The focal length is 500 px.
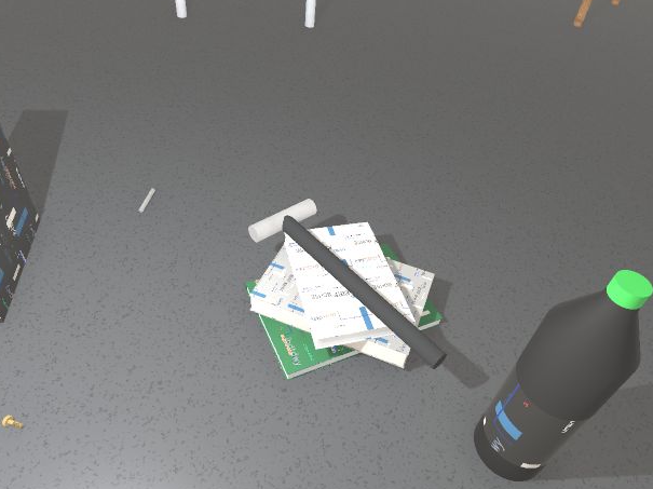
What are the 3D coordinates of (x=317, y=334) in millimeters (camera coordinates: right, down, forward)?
(-11, 114, 643)

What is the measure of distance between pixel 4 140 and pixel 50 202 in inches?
6.68

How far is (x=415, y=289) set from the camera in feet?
2.43

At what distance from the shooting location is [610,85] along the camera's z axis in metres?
1.42

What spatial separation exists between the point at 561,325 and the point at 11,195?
0.75 meters

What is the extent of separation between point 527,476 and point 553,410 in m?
0.15

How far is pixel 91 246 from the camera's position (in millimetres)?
814

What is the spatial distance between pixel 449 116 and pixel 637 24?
44.79 inches

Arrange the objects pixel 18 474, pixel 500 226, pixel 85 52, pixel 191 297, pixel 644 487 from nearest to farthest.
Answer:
1. pixel 18 474
2. pixel 644 487
3. pixel 191 297
4. pixel 500 226
5. pixel 85 52

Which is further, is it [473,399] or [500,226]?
[500,226]

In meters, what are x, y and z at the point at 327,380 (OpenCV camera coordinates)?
(0.002, 0.183, 0.677)

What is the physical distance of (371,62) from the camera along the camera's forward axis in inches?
54.79

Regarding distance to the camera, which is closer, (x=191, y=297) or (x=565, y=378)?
(x=565, y=378)

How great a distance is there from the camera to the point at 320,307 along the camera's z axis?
0.67 m

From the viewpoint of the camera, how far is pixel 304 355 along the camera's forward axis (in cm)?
68.3

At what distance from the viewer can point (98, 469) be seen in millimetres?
574

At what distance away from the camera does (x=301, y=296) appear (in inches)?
27.89
